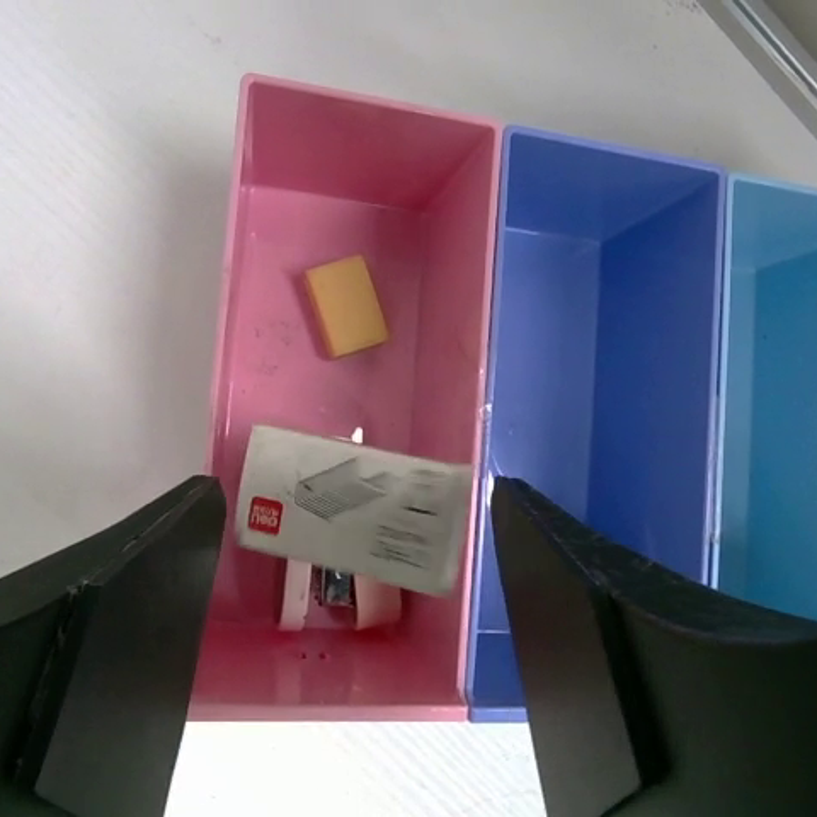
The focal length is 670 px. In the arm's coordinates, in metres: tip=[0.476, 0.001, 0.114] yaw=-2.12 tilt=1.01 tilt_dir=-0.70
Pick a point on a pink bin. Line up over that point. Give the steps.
Pink bin: pixel (339, 174)
Where the gripper would land: (326, 490)
Gap right in the picture ≈ 0.007 m
Gap up in the picture ≈ 0.107 m
Picture right, in the arm's axes = (cos(yaw), sin(yaw)) = (cos(-2.12), sin(-2.12)) = (-0.522, -0.853)
Picture up, in the arm's axes = (-sin(yaw), cos(yaw)) = (0.853, -0.522)
Move = gap right × picture right + gap up × picture up = 0.007 × (-0.522, -0.853) + 0.107 × (0.853, -0.522) = (0.088, -0.062) m
New position = tip + move = (0.476, 0.001) + (0.088, -0.062) = (0.564, -0.061) m
Length of the move = √(0.088² + (-0.062)²) = 0.108 m
Lined up to begin with (within 0.02 m)? 0.108 ≥ 0.02, so no
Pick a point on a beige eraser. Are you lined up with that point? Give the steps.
Beige eraser: pixel (339, 288)
Where the gripper would land: (326, 490)
Gap right in the picture ≈ 0.010 m
Gap up in the picture ≈ 0.070 m
Picture right, in the arm's axes = (cos(yaw), sin(yaw)) = (cos(-2.12), sin(-2.12)) = (-0.522, -0.853)
Picture up, in the arm's axes = (-sin(yaw), cos(yaw)) = (0.853, -0.522)
Move = gap right × picture right + gap up × picture up = 0.010 × (-0.522, -0.853) + 0.070 × (0.853, -0.522) = (0.054, -0.045) m
New position = tip + move = (0.476, 0.001) + (0.054, -0.045) = (0.530, -0.044) m
Length of the move = √(0.054² + (-0.045)²) = 0.070 m
Lined up (within 0.02 m)? 0.070 ≥ 0.02, so no
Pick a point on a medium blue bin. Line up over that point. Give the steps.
Medium blue bin: pixel (605, 331)
Where the gripper would land: (326, 490)
Gap right in the picture ≈ 0.116 m
Gap up in the picture ≈ 0.062 m
Picture right, in the arm's axes = (cos(yaw), sin(yaw)) = (cos(-2.12), sin(-2.12)) = (-0.522, -0.853)
Picture up, in the arm's axes = (-sin(yaw), cos(yaw)) = (0.853, -0.522)
Move = gap right × picture right + gap up × picture up = 0.116 × (-0.522, -0.853) + 0.062 × (0.853, -0.522) = (-0.008, -0.131) m
New position = tip + move = (0.476, 0.001) + (-0.008, -0.131) = (0.468, -0.130) m
Length of the move = √((-0.008)² + (-0.131)²) = 0.131 m
Lined up to begin with (within 0.02 m)? 0.131 ≥ 0.02, so no
